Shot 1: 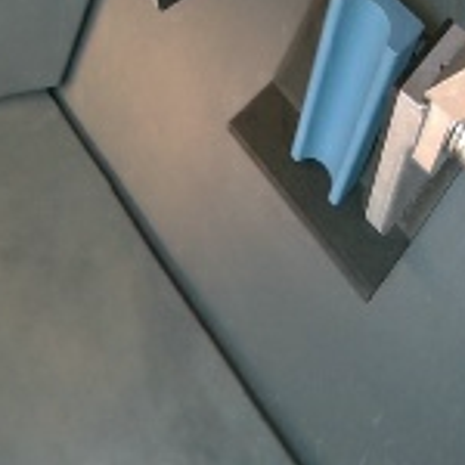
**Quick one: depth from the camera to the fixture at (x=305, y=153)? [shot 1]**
The range from the camera to the fixture at (x=305, y=153) is 29.5 cm.

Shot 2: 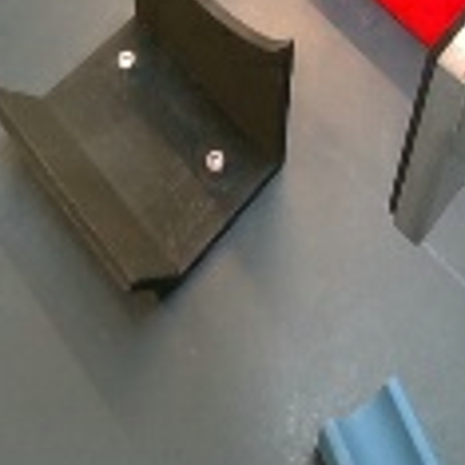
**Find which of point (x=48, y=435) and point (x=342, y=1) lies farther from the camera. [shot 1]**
In terms of distance to the camera, between point (x=48, y=435) and point (x=342, y=1) the larger belongs to point (x=48, y=435).

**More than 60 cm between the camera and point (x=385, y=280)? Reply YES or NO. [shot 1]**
NO

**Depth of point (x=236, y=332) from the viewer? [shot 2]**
The depth of point (x=236, y=332) is 30.7 cm.

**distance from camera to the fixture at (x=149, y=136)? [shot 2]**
Relative to the camera, the fixture at (x=149, y=136) sits at a depth of 34.3 cm.

